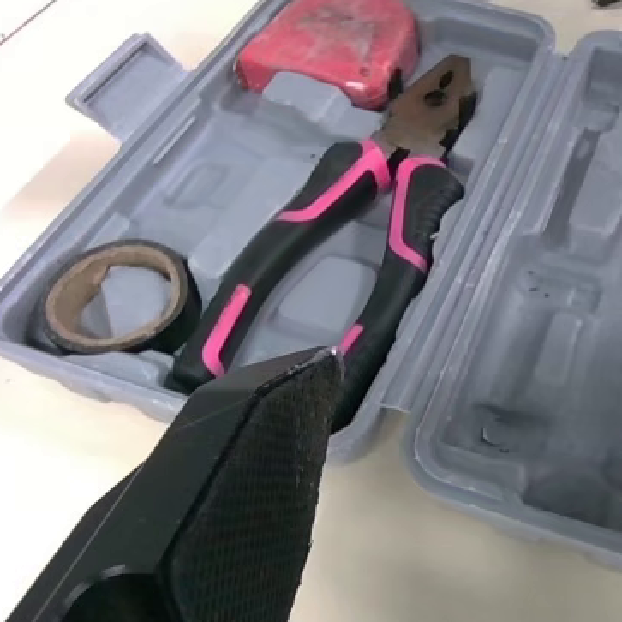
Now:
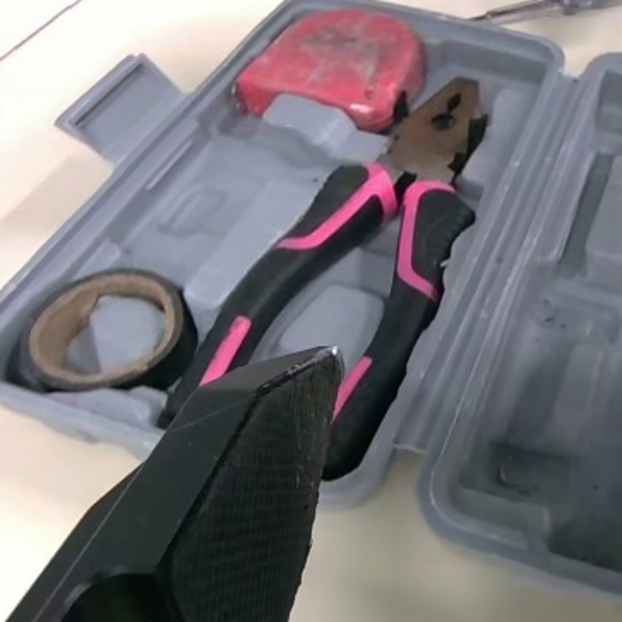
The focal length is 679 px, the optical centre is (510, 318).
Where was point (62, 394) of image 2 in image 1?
[77, 357]
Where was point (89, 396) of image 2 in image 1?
[102, 358]
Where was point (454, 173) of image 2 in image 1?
[445, 149]
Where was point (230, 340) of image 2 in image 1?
[232, 307]
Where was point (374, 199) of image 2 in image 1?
[368, 174]
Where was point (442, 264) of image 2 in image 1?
[432, 237]
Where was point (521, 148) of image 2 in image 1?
[510, 125]
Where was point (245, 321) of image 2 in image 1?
[246, 289]
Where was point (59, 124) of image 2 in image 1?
[69, 100]
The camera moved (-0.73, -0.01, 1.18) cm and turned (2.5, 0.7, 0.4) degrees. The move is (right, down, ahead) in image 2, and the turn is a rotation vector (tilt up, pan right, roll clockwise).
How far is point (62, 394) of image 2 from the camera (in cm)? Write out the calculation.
In image 1: (77, 357)
Lens distortion: small
Without the rotation = (77, 357) rotated by (-2.5, -0.7, -0.4) degrees = (64, 390)
Parallax in y = 390 − 394 = -4 px, too small to triangulate
Estimated depth ≈ 17.3 cm
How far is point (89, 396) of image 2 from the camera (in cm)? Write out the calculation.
In image 1: (102, 358)
Lens distortion: small
Without the rotation = (102, 358) rotated by (-2.5, -0.7, -0.4) degrees = (90, 391)
Parallax in y = 391 − 396 = -5 px, too small to triangulate
Estimated depth ≈ 17.3 cm
